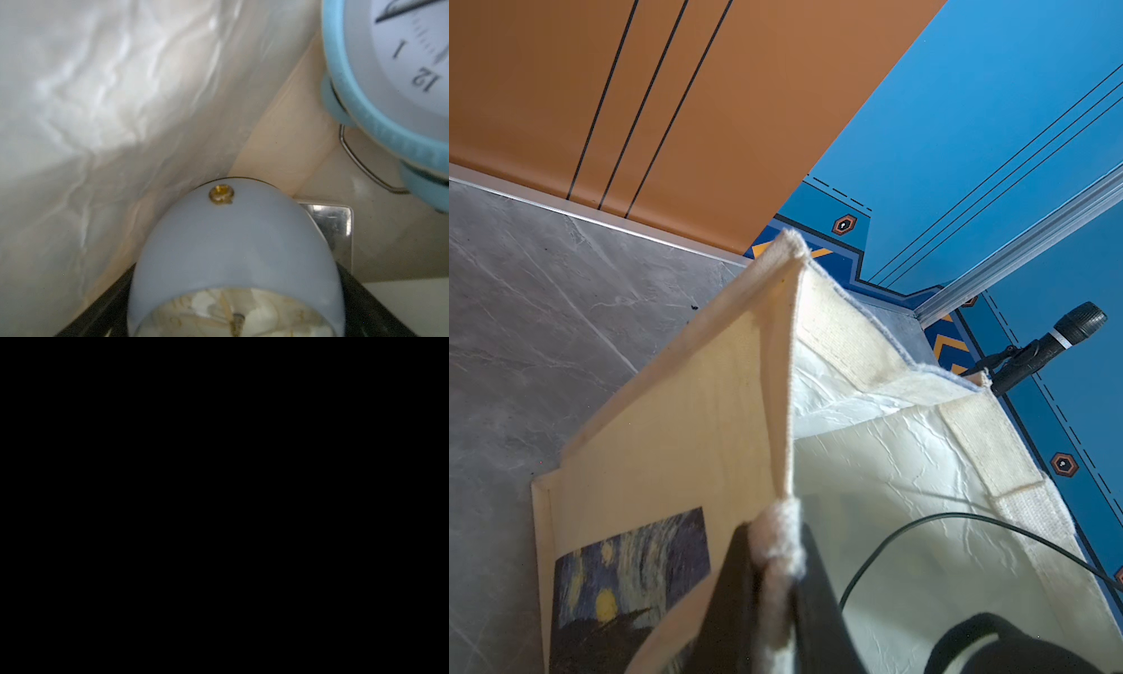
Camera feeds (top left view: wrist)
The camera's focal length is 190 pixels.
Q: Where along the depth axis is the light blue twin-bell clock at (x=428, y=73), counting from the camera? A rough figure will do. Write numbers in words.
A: Two inches
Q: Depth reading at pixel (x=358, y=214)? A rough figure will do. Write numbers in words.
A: Five inches
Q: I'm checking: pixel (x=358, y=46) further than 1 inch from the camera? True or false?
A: True
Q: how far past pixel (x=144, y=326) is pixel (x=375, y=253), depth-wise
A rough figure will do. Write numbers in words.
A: Two inches
